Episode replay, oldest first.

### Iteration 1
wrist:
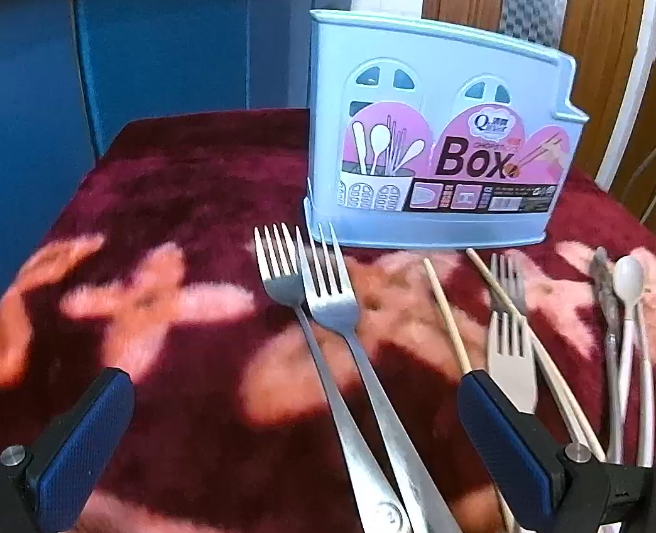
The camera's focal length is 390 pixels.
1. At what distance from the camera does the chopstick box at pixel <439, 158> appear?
8.3 in.
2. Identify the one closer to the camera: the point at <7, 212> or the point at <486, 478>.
The point at <486, 478>.
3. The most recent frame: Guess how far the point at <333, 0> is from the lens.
46.8 in.

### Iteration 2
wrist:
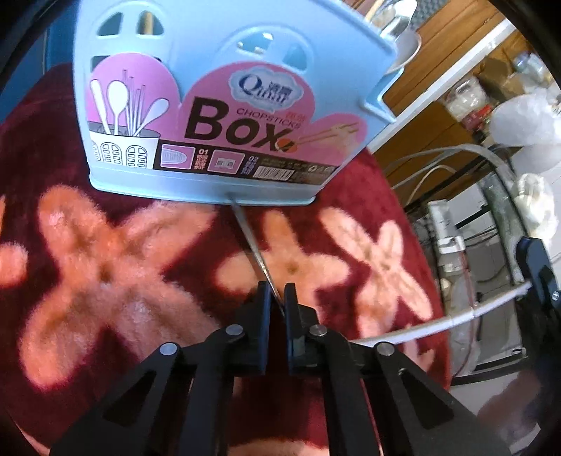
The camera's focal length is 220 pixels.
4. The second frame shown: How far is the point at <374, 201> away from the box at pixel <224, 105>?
9.3 in.
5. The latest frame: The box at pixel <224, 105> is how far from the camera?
3.2 in.
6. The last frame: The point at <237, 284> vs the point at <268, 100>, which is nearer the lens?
The point at <268, 100>.
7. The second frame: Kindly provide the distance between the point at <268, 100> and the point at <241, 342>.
4.0 in.
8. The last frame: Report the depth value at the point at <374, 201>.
10.3 in.
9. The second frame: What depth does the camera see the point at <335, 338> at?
2.9 in.
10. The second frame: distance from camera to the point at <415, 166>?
36.2 in.
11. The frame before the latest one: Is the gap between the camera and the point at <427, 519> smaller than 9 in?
Yes.
